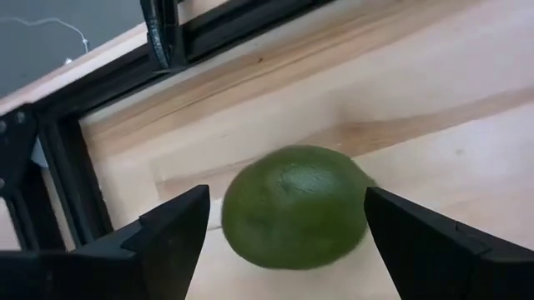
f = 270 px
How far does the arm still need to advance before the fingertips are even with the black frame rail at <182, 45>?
Roughly 3.2 in.
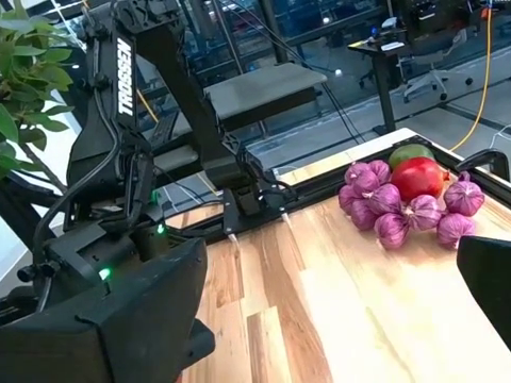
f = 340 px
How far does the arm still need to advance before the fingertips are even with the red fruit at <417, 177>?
Roughly 15.9 in.
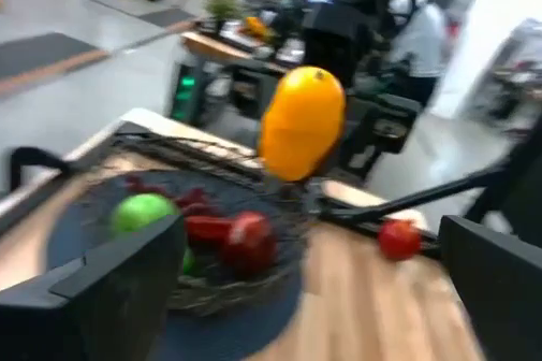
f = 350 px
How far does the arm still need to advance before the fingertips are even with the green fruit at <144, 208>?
Roughly 12.2 in.
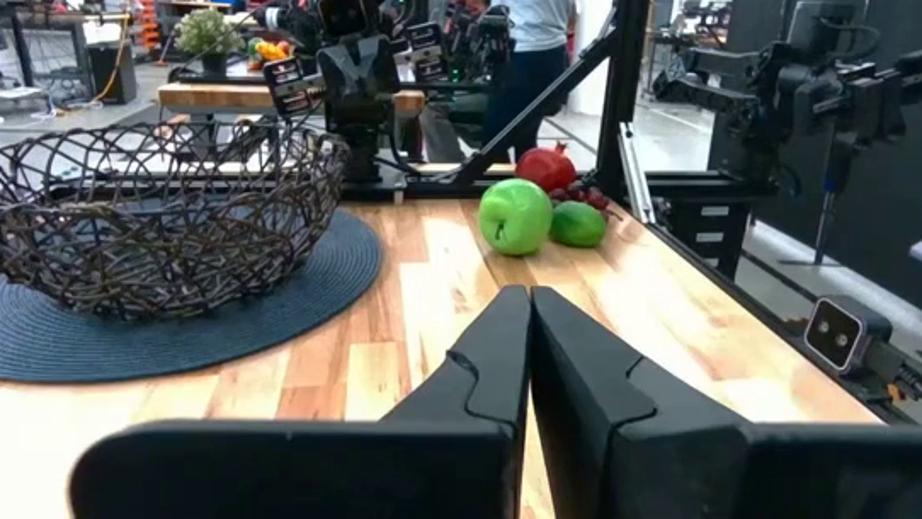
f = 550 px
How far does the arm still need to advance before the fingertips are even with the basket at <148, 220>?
Roughly 9.8 in.
